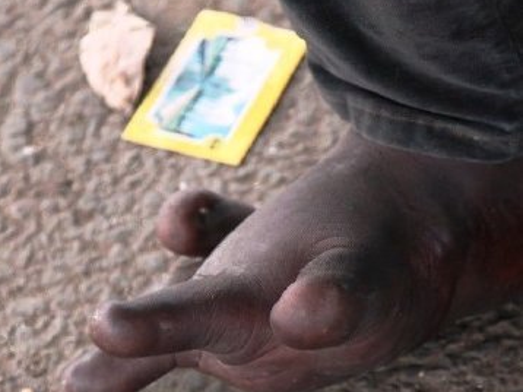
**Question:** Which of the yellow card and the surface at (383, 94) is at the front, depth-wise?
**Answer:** the surface at (383, 94)

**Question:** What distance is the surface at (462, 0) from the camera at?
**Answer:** 70.7 cm

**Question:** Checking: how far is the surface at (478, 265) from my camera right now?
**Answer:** 76.8 cm

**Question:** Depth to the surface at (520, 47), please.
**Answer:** 72.4 cm

